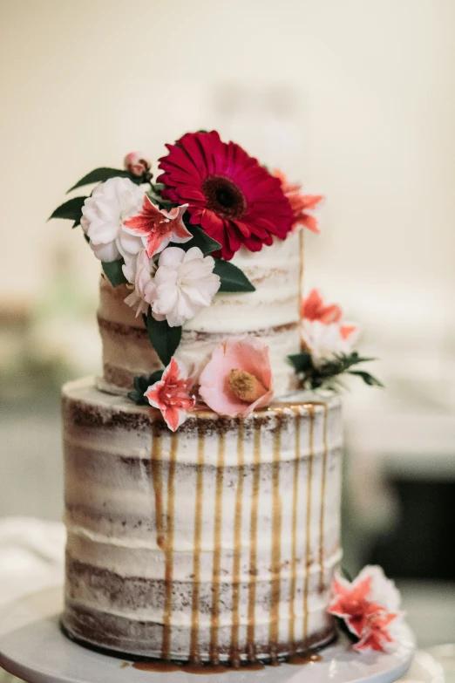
> Please verify whether the lens is less than 30 inches from the wedding cake @ (x=205, y=415). (yes/no)
No.
> Depth reading at the caramel drip @ (x=237, y=550)? A rough figure will do.
~37 inches.
> What's the z-distance of the floral arrangement on cake @ (x=200, y=267) from the camera? A rough figure will do.
~35 inches.
> Quick sanity check: the top tier of cake @ (x=213, y=321) more than 17 inches out from the camera? (yes/no)
Yes.
> Please tell me the depth of the spot at (x=110, y=419) as seen from the camera. A rough figure will do.
~37 inches.
> I want to know how far the spot at (x=329, y=332) is from the camera. A rough figure will do.
~39 inches.
